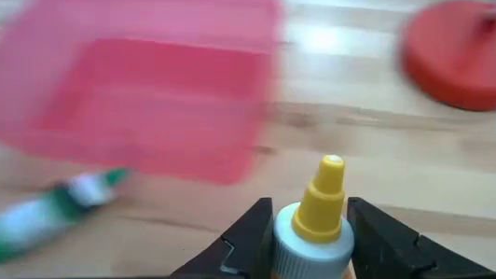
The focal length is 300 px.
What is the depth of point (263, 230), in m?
0.08
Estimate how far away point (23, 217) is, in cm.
23.5
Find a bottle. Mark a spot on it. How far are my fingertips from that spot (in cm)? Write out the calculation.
Where the fingertips would meet: at (317, 216), depth: about 10.9 cm
Bottle: at (41, 216), depth: about 23.6 cm
Ahead = object depth - fingertip depth = 23.6 - 10.9 = 12.7 cm
Right of the fingertips: about -20.4 cm
Down from the fingertips: about 2.2 cm
Straight-line distance = sqrt(ahead^2 + right^2 + down^2) = sqrt(12.7^2 + (-20.4)^2 + 2.2^2) = 24.1 cm
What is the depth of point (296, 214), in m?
0.10
